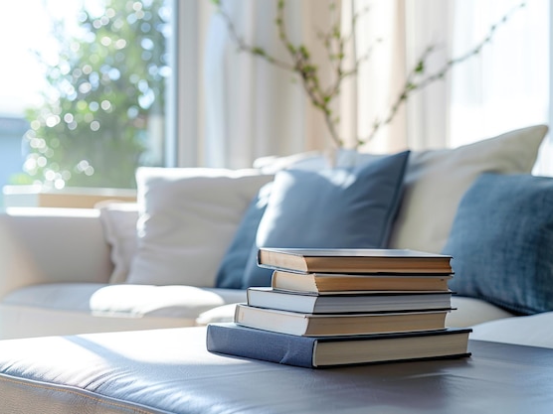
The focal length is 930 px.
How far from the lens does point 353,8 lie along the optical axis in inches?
160

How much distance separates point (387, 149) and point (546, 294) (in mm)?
1884

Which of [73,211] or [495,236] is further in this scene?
[73,211]

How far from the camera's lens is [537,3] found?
372 centimetres

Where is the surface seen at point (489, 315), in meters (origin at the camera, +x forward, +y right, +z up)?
(2.11, 0.49, -0.25)

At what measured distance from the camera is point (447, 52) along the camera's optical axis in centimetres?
387

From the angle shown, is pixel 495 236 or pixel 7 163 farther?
pixel 7 163

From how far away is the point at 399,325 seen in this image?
3.94 ft

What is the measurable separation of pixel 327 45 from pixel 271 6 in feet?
1.12

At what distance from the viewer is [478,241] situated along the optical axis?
226 centimetres

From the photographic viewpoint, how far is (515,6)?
3.75 m

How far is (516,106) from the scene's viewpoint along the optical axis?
3741 mm

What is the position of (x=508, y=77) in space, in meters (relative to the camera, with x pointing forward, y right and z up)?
(3.75, 0.94, 0.52)

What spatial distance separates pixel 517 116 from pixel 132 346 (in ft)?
9.14

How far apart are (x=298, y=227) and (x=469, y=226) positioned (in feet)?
1.59

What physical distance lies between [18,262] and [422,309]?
1.82 m

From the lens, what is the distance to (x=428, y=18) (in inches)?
154

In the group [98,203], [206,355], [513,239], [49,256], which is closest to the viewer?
[206,355]

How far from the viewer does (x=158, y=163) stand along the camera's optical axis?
166 inches

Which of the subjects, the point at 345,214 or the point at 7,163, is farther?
the point at 7,163

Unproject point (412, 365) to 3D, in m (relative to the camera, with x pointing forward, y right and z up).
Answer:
(1.17, 0.17, -0.20)

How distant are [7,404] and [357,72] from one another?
10.2 feet

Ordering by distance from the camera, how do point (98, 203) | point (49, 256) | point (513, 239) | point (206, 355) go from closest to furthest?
point (206, 355)
point (513, 239)
point (49, 256)
point (98, 203)
